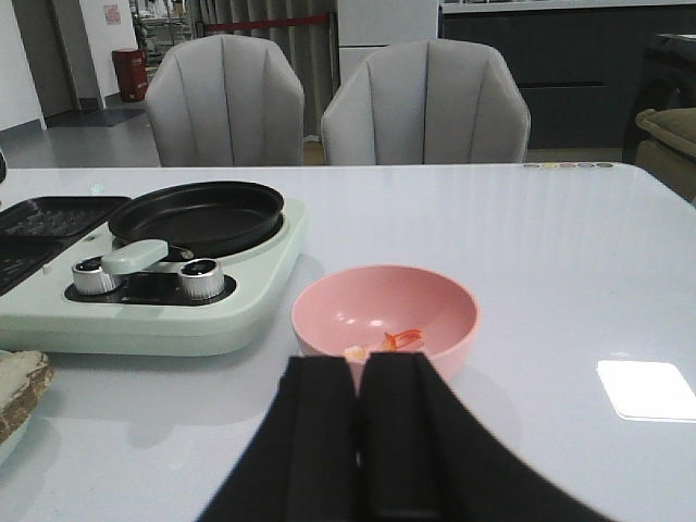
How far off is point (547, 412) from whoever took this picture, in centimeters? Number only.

36.0

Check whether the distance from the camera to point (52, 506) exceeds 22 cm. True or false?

True

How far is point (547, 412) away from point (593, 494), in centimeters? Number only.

6.6

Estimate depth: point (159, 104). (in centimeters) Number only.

163.3

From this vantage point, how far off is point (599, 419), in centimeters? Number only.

35.3

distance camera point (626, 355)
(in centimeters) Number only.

41.3

